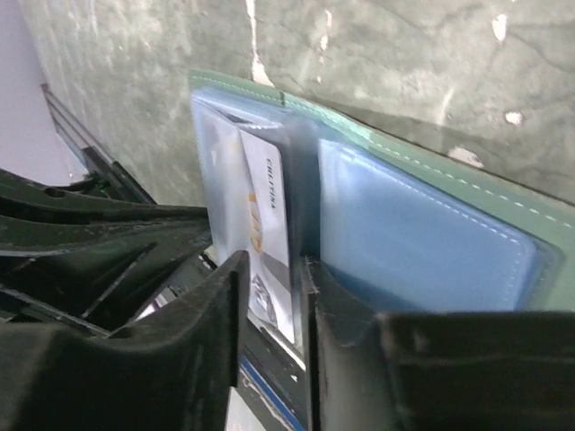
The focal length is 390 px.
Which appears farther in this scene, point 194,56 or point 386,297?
point 194,56

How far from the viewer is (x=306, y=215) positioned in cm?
13.4

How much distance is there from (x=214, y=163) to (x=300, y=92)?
5.5cm

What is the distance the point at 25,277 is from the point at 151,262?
5.5cm

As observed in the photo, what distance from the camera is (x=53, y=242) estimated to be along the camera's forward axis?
0.17m

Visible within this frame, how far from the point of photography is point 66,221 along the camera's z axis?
0.597ft

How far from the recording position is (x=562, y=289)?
0.08m

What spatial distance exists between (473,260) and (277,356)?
167mm

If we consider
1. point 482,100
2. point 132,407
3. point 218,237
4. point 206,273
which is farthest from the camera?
point 206,273

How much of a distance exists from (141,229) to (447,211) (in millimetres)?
145

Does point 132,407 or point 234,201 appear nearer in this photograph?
point 132,407

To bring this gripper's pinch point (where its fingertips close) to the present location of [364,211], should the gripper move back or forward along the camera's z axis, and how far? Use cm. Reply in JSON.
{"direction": "back", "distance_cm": 4.2}

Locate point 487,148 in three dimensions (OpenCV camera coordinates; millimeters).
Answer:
(44, -15, 85)

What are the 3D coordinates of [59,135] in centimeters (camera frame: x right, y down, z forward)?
(-34.9, -12.3, 59.5)

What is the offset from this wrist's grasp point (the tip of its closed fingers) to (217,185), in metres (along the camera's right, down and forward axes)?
(-0.026, -0.031, 0.020)

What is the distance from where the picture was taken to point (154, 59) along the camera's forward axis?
0.21 m

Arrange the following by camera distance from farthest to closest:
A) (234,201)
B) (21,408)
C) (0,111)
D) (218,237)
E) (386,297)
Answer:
(0,111) > (218,237) > (234,201) > (386,297) > (21,408)

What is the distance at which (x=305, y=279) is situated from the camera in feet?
0.40

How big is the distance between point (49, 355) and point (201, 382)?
0.155 ft

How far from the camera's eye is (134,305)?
8.17 inches

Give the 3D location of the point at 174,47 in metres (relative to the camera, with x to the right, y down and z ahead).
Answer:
(-0.054, -0.081, 0.187)

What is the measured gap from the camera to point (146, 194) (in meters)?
0.34

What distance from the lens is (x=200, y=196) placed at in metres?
0.23

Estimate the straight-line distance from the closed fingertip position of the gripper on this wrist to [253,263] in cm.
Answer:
2.0

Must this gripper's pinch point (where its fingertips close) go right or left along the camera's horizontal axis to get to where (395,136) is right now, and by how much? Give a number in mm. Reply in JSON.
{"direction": "right", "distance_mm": 34}

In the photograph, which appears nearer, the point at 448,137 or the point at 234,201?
the point at 448,137

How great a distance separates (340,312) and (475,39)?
6.3 cm
